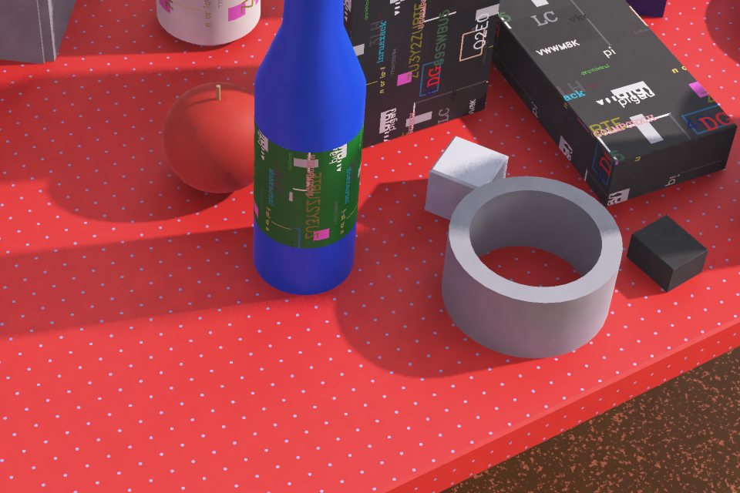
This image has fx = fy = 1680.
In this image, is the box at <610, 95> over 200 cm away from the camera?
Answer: No
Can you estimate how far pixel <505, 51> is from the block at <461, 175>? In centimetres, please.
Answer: 14
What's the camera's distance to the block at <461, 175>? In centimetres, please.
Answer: 100
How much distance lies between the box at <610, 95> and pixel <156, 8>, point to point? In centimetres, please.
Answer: 31
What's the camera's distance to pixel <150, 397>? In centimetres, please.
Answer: 92
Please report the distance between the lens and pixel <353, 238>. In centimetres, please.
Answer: 97
